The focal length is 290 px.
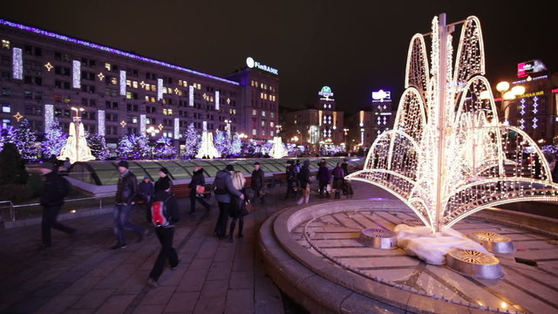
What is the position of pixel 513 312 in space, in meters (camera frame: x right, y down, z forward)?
(2.82, 1.87, 3.49)

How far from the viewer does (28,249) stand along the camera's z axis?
6.73m

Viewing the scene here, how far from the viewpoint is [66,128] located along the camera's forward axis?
54.9 metres

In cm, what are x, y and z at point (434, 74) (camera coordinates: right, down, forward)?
(375, -199, 699)

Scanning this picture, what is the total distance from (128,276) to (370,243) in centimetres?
527

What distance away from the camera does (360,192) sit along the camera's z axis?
16.6m

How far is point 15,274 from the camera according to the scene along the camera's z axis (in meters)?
5.39

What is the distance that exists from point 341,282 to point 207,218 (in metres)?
6.63

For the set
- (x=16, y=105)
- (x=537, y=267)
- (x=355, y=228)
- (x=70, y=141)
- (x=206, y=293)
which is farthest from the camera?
(x=16, y=105)

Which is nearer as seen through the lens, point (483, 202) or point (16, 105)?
point (483, 202)

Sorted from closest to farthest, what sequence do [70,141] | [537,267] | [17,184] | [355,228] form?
[537,267] → [355,228] → [17,184] → [70,141]

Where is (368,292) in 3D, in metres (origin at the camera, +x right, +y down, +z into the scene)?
(1.15, 1.74, 3.72)

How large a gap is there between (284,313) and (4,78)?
6697 centimetres

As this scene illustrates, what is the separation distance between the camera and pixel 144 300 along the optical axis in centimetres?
453

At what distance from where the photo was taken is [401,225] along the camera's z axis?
7801 mm

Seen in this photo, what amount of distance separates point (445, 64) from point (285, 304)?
6.33m

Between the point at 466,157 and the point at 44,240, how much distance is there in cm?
1424

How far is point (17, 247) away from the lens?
22.4ft

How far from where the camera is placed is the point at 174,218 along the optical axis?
5.14m

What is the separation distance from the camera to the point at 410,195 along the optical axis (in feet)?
24.4

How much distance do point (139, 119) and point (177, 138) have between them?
977cm

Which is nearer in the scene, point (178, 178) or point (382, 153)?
point (382, 153)

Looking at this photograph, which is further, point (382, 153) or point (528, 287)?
point (382, 153)
